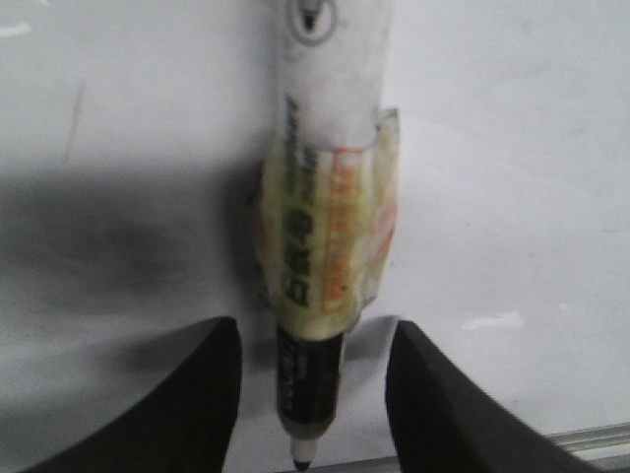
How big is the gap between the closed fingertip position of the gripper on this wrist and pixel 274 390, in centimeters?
1.9

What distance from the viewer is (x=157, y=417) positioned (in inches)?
2.89

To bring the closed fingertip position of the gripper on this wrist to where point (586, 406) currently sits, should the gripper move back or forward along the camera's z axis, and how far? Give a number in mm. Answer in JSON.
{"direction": "forward", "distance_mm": 41}

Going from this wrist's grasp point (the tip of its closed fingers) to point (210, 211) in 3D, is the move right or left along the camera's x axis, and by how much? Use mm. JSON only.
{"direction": "left", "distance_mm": 20}

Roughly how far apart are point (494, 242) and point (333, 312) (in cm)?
4.9

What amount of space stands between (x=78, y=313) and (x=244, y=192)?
0.144ft

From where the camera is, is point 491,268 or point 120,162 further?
point 491,268

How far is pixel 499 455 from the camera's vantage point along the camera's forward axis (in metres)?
0.065

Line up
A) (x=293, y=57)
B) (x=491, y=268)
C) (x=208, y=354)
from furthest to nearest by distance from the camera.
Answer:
1. (x=491, y=268)
2. (x=208, y=354)
3. (x=293, y=57)

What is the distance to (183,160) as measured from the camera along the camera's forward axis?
86mm

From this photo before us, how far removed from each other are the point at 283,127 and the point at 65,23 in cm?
3.8

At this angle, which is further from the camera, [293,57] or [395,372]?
[395,372]

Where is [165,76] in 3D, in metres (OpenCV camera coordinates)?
(-0.025, -0.023, 0.081)

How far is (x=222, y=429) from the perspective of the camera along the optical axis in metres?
0.094

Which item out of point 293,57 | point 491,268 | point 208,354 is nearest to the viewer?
point 293,57

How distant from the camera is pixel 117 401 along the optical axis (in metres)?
0.121

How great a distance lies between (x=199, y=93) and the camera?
81 mm

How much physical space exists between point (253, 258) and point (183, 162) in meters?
0.025

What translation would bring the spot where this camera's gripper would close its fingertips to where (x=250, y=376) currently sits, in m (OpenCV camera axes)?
(-0.016, 0.006, 0.003)

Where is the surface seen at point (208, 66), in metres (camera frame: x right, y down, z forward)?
(-0.017, -0.024, 0.078)

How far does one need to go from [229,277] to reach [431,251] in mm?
47

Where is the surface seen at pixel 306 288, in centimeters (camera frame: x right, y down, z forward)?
(-0.2, 1.3, 8.5)

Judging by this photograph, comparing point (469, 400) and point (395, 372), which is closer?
point (469, 400)

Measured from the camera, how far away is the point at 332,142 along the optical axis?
0.073 m

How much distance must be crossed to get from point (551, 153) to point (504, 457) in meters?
0.065

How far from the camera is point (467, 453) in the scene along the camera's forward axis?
6.6cm

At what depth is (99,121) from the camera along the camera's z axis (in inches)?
3.35
